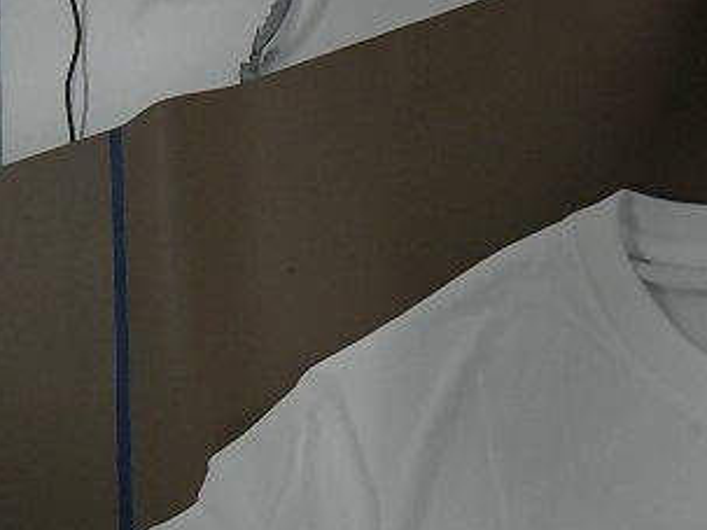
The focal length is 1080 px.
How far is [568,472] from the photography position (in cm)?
47.1

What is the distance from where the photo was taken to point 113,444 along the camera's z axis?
2.013ft

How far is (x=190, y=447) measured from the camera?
23.03 inches

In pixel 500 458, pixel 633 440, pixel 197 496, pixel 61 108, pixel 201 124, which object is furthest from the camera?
pixel 61 108

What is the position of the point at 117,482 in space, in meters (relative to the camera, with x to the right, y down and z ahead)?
(-0.134, 0.123, 0.606)

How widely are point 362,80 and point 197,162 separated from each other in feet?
0.365

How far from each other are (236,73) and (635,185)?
356mm

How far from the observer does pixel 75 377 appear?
63.9 cm

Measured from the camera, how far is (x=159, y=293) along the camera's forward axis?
2.020ft

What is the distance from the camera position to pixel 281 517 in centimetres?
54.2

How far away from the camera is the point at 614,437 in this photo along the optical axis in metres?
0.463

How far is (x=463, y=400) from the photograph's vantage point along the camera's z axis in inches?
19.83

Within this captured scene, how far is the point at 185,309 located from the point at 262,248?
59 mm

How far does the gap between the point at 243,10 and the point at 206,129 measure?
17.7 centimetres

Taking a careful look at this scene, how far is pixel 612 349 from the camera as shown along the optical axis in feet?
1.546

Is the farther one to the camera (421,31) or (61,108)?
(61,108)

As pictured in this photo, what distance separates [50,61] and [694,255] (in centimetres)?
57.8

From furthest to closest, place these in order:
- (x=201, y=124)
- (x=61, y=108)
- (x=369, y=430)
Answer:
(x=61, y=108) > (x=201, y=124) > (x=369, y=430)

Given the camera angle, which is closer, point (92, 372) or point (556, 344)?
point (556, 344)

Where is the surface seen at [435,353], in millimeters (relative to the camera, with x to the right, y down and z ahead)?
(39, 43, 517)

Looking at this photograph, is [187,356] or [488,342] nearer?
[488,342]

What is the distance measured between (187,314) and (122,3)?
0.331 metres

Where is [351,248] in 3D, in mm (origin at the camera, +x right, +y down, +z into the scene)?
(-1, -8, 556)
